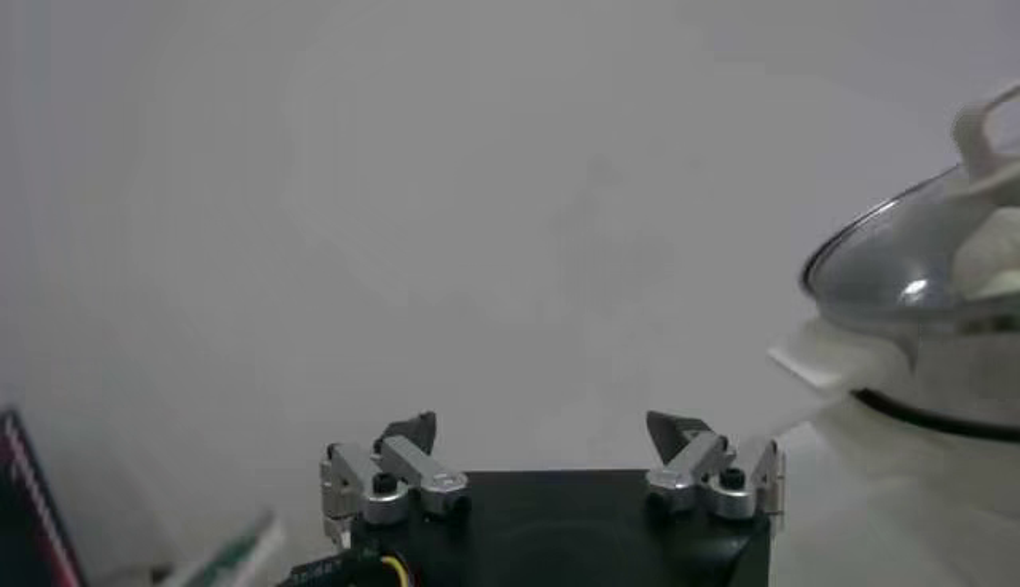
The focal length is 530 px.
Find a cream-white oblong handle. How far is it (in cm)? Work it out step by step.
Pixel: (845, 361)
Endpoints: (778, 344), (900, 383)
Span in the image = √((900 - 778)² + (383 - 344)²) = 128 px
True span ≈ 7.0 cm
Distance = focal length × true span / span in the image = 530 × 7.0 / 128 = 29.0 cm
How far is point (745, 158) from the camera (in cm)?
57.4
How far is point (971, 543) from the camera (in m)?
0.29
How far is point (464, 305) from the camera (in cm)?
61.9
